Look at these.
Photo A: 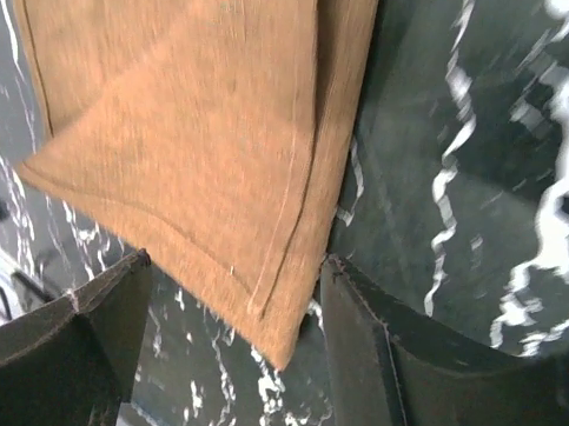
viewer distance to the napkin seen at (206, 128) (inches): 9.3
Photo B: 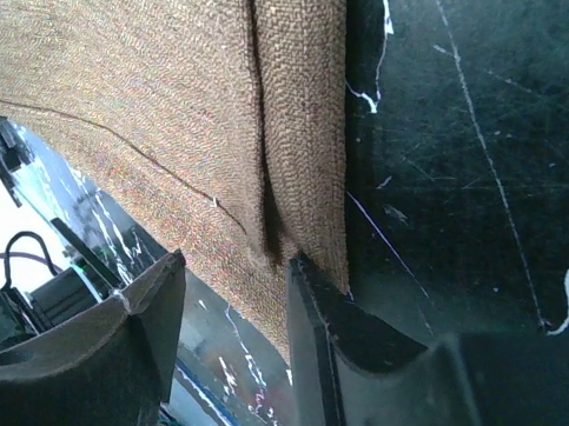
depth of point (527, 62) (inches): 2.8
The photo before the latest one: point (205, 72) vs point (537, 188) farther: point (205, 72)
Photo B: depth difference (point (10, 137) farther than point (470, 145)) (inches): 14.9
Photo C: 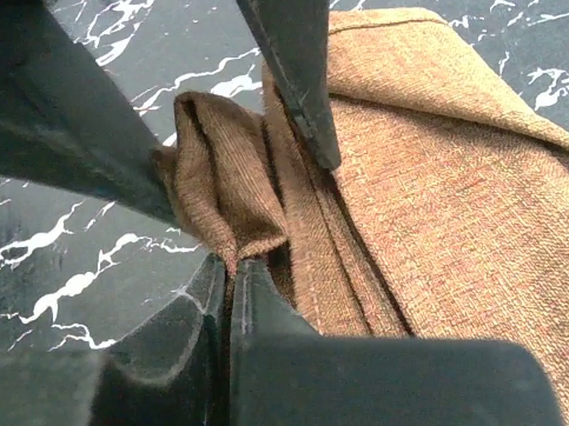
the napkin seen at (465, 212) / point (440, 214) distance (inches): 0.3
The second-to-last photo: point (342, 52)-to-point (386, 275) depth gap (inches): 1.3
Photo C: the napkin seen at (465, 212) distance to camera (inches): 6.3
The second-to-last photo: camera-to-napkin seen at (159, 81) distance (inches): 5.6
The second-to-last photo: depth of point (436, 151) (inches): 3.6
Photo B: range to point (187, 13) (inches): 4.3
